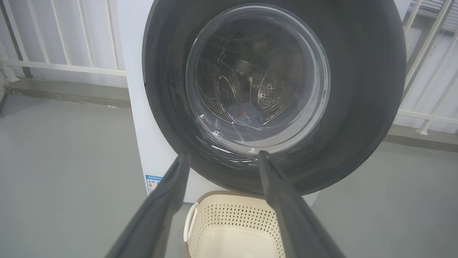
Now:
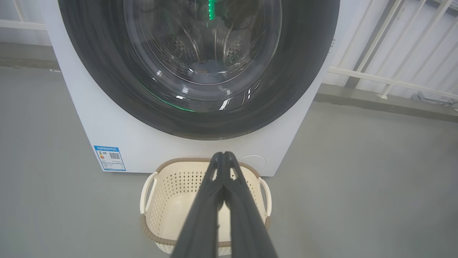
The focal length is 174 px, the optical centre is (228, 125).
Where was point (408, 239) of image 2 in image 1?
out of view
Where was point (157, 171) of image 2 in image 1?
[198, 202]
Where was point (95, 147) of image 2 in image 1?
[146, 176]
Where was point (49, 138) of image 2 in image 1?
[104, 163]
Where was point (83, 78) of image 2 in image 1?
[148, 119]
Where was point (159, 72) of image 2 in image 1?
[207, 115]
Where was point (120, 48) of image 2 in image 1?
[180, 98]
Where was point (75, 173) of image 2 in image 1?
[124, 197]
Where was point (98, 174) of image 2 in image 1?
[143, 200]
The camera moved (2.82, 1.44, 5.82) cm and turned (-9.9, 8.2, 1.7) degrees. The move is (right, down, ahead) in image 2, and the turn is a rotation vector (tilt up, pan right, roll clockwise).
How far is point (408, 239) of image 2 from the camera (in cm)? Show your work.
Match in image 1: out of view, so can't triangulate
Depth by eye ≈ 50.6 cm
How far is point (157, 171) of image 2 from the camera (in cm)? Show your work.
Match in image 1: (198, 202)
Lens distortion: small
Corrected for the turn = (198, 202) rotated by (9.9, -8.2, -1.7) degrees = (176, 171)
Parallax in x = 176 - 157 = 19 px
Pixels from centre = 176 - 228 = -52 px
Depth = (focal length * move right - pixels from centre * move ahead) / parallax = (174 * 2.82 - (-52) * 5.82) / 19 = (490.68 - (-302.64)) / 19 = 793.32 / 19 = 41.8 cm
